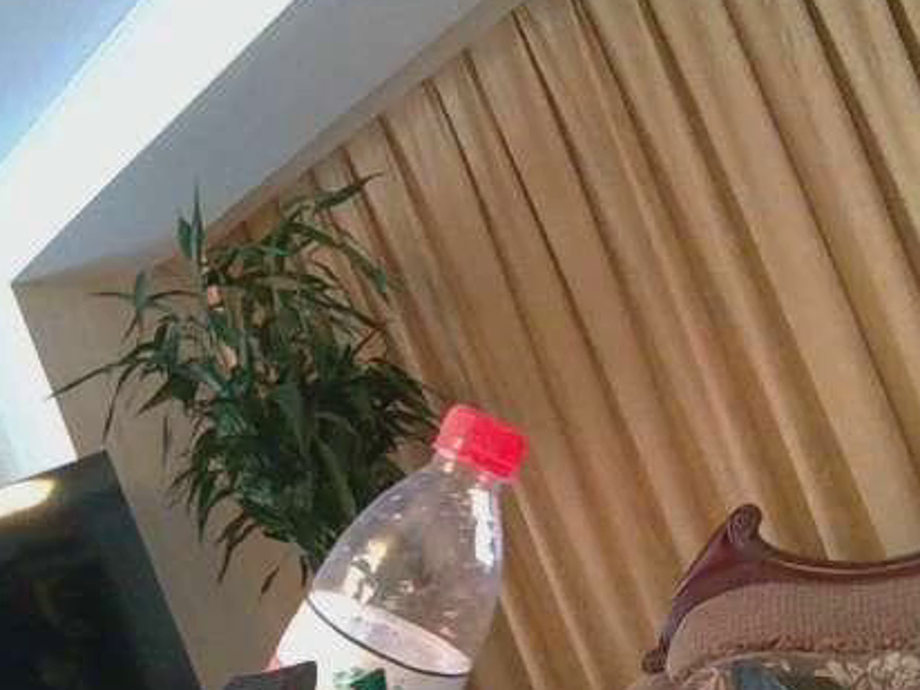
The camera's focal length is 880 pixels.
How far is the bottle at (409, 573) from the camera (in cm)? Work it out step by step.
True size: about 6.3 cm
Endpoints: (335, 544), (497, 608)
Size in the image = sqrt((497 - 335)^2 + (608 - 544)^2) = 174 px
Depth = focal length * true size / size in the image = 880 * 6.3 / 174 = 31.9 cm
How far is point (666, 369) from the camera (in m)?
2.45
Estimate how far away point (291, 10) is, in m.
1.92
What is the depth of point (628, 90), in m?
2.34
